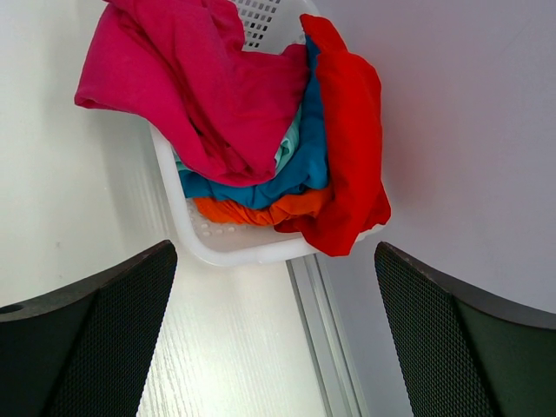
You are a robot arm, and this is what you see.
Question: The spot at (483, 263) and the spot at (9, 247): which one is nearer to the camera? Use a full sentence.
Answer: In the depth comparison of the spot at (483, 263) and the spot at (9, 247), the closer one is the spot at (9, 247).

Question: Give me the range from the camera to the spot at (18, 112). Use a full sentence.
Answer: The spot at (18, 112) sits 12.7 inches from the camera.

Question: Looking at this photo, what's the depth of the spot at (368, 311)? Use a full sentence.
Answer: Seen from the camera, the spot at (368, 311) lies at a depth of 17.9 inches.

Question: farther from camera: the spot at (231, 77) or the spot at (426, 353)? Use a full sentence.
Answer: Of the pair the spot at (231, 77) and the spot at (426, 353), the one farther out is the spot at (231, 77).

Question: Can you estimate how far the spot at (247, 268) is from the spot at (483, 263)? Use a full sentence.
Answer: The real-world distance between the spot at (483, 263) and the spot at (247, 268) is approximately 9.8 inches.

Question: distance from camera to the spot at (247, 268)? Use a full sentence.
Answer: The estimated depth of the spot at (247, 268) from the camera is 15.6 inches.

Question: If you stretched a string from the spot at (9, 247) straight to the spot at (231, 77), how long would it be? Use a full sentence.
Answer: The straight-line distance between the spot at (9, 247) and the spot at (231, 77) is 9.7 inches.

